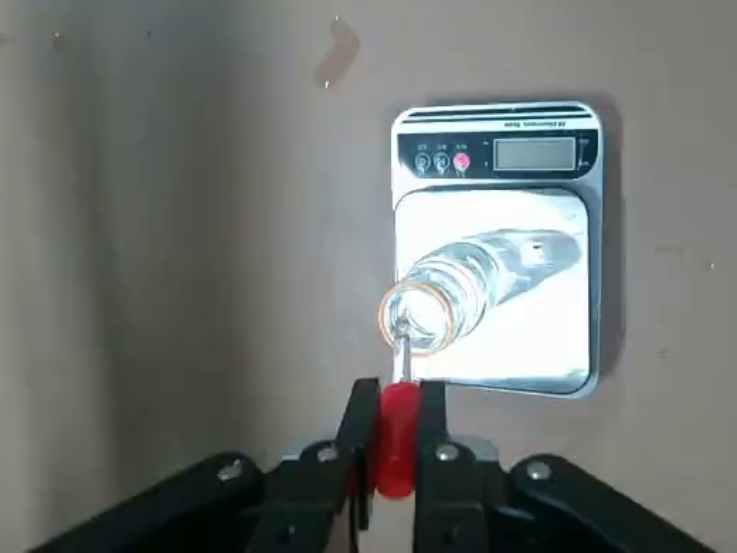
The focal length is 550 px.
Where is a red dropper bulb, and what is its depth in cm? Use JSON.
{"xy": [398, 440], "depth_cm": 13.4}
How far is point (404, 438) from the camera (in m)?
0.134
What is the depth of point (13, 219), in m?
0.568
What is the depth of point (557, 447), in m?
0.413
